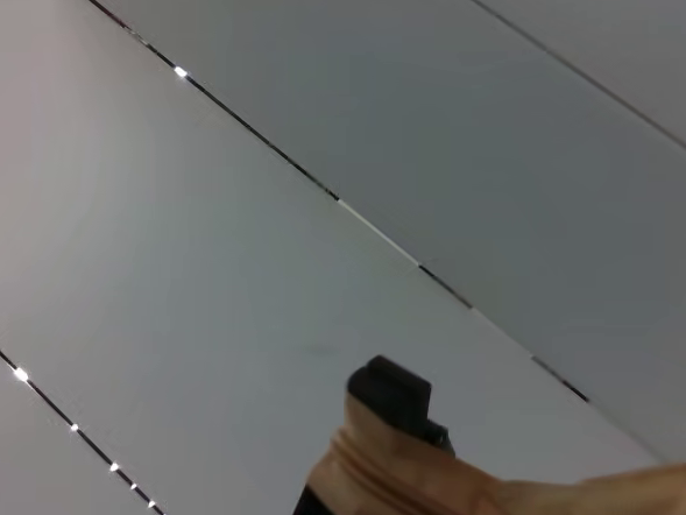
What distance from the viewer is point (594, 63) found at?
1.594 feet

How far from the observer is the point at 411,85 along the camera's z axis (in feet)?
2.126

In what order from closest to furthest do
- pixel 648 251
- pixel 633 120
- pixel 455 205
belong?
pixel 633 120 < pixel 648 251 < pixel 455 205

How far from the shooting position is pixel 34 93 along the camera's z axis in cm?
92.4

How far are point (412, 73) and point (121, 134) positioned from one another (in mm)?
442

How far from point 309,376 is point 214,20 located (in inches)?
16.40

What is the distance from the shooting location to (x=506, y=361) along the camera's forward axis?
831mm

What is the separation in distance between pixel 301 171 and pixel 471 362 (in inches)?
12.62

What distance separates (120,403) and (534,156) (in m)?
0.511

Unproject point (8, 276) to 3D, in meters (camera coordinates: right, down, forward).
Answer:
(-0.388, 0.022, 0.832)

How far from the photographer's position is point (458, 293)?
845 mm

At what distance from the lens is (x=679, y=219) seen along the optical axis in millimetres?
544

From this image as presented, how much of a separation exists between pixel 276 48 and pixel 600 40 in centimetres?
38.0

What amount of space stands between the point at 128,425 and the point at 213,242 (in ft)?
0.761

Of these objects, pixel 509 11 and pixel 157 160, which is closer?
pixel 509 11

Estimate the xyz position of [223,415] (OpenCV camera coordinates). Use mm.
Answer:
(-133, 176, 787)

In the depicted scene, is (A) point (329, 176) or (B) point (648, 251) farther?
(A) point (329, 176)

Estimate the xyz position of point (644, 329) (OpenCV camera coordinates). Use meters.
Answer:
(0.284, 0.067, 0.665)

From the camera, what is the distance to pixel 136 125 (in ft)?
3.011

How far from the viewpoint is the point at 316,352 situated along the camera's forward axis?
2.692 ft

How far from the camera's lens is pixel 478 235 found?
73.8 centimetres

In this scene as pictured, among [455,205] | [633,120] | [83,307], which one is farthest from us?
[83,307]

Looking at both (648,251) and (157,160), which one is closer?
(648,251)
